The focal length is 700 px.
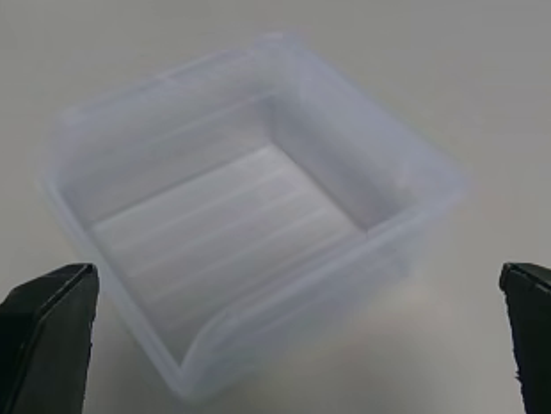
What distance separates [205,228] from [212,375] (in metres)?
0.068

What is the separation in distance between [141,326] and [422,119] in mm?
163

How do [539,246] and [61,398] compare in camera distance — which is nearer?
[61,398]

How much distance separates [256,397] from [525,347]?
12.4cm

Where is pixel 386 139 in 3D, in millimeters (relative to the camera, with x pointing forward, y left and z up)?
(288, -44, 27)

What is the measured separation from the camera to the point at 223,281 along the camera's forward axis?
0.255 meters

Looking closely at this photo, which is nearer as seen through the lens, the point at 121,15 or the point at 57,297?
the point at 57,297

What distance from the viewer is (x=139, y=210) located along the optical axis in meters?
0.280

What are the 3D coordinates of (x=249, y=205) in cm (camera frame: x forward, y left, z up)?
(28.4, 1.1, 0.0)

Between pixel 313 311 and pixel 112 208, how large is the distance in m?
0.093

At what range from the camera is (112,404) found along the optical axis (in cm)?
22.1

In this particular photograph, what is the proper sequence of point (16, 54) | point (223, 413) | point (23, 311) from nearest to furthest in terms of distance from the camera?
point (23, 311), point (223, 413), point (16, 54)

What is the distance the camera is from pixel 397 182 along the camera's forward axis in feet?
0.917

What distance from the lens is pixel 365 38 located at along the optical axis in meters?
0.373

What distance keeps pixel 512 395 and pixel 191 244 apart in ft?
0.414

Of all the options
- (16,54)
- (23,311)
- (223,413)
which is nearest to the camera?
(23,311)

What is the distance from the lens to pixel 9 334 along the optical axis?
9.0 centimetres

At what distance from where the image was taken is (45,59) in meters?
0.354

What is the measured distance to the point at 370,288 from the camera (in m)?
0.254

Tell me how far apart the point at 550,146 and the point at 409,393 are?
147 mm

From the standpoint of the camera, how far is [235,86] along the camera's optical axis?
0.936ft

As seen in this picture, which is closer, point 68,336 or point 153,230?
point 68,336

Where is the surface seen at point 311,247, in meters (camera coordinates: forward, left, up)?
(0.269, -0.013, -0.016)
